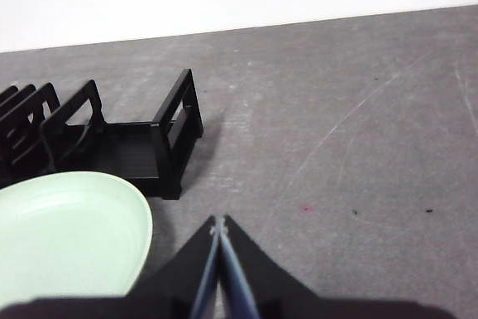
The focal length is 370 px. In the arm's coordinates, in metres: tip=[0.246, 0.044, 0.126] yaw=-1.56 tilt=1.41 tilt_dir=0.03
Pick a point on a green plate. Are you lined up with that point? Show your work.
Green plate: pixel (40, 244)
Going straight down, the gripper lands: below the picture
Error right in the picture ≈ -0.165 m
Error up in the picture ≈ 0.131 m
Picture right, in the arm's axes = (cos(yaw), sin(yaw)) = (cos(-1.56), sin(-1.56)) = (0.011, -1.000)
Picture up, in the arm's axes = (-sin(yaw), cos(yaw)) = (1.000, 0.011)
Move = error right × picture right + error up × picture up = -0.165 × (0.011, -1.000) + 0.131 × (1.000, 0.011) = (0.129, 0.166) m
Target = tip + move = (0.246, 0.044) + (0.129, 0.166) = (0.375, 0.210) m
Distance to move = √(0.129² + 0.166²) = 0.210 m
Lined up (within 0.02 m)? 0.210 ≥ 0.02, so no
